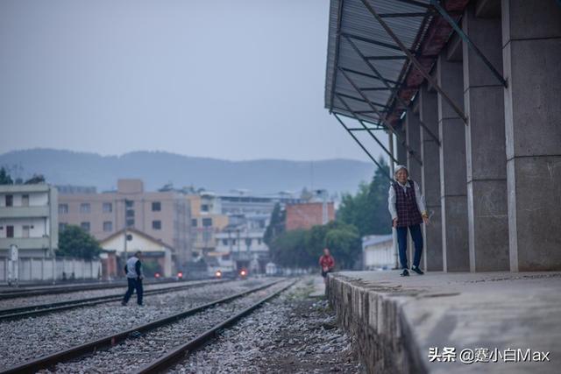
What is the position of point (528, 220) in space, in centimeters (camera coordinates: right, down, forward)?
(345, 46, 1277)

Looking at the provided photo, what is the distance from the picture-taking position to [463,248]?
20.1 meters

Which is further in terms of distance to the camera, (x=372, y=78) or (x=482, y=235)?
(x=372, y=78)

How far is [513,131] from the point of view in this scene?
41.7ft

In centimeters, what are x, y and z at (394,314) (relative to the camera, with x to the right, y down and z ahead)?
(77, 86, 621)

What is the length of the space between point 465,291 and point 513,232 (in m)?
6.70

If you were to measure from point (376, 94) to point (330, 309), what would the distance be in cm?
811

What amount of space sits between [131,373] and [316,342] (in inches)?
190

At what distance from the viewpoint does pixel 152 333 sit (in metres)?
17.0

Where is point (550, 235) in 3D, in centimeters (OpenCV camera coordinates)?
(375, 67, 1273)

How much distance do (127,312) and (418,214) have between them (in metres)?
11.8

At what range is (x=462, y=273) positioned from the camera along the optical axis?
50.6 feet

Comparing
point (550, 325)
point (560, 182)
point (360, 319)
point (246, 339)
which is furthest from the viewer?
point (246, 339)

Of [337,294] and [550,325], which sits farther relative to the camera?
[337,294]

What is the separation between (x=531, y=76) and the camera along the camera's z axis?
499 inches

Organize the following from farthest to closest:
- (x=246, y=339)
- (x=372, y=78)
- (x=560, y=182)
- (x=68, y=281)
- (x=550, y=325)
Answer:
(x=68, y=281) → (x=372, y=78) → (x=246, y=339) → (x=560, y=182) → (x=550, y=325)

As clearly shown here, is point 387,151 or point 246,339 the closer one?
point 246,339

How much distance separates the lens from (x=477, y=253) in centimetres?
1638

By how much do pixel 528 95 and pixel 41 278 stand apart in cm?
5869

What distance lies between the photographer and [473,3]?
53.5 feet

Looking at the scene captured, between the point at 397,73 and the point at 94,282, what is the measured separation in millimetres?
51172

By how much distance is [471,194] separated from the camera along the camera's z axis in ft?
54.2

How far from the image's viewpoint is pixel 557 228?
12.7 metres
